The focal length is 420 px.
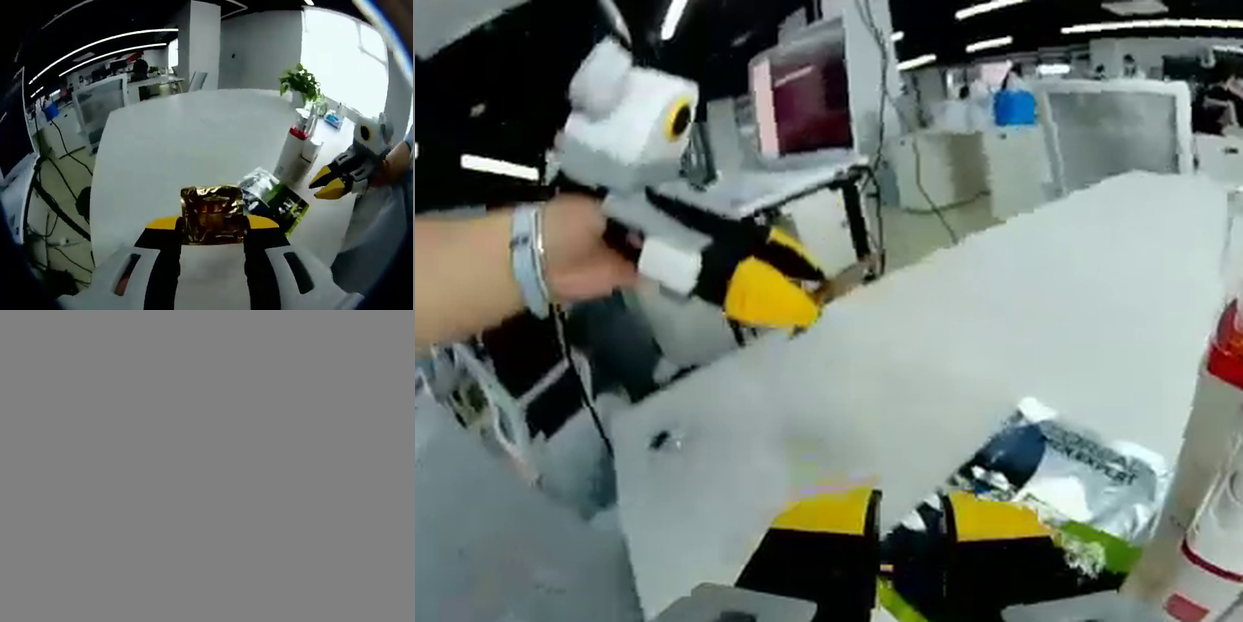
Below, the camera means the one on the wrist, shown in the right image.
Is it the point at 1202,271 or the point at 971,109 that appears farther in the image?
the point at 971,109

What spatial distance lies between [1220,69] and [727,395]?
5.017 m

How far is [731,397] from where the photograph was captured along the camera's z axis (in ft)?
1.211

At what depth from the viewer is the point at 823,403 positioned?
0.323m

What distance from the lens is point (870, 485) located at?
236 mm

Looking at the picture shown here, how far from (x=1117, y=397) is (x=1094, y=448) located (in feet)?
0.179

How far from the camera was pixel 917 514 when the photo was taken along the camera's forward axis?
203 millimetres

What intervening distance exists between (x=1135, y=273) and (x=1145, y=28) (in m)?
4.928

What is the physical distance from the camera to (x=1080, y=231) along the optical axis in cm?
50.5

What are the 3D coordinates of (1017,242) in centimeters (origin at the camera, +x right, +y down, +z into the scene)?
(25.9, -9.7, 53.0)

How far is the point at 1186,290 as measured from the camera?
29.6 cm

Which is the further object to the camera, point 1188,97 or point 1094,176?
point 1094,176

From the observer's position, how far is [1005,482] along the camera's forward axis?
0.650 ft

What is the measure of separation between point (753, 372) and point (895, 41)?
4.820 metres

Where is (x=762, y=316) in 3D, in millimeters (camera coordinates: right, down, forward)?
(-34, 3, 209)

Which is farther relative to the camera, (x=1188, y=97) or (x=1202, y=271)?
(x=1188, y=97)

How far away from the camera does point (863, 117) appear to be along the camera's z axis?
60.1 centimetres

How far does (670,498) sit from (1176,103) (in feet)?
4.020

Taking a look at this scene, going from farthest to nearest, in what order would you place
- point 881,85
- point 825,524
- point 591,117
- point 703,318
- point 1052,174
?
point 703,318 > point 1052,174 > point 881,85 > point 591,117 > point 825,524

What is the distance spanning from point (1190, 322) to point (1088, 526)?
8.99 inches

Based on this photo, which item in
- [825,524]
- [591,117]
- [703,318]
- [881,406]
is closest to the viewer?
[825,524]

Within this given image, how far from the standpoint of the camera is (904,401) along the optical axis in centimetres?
29.6

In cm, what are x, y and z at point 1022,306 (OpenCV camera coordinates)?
(18.5, -0.3, 36.7)
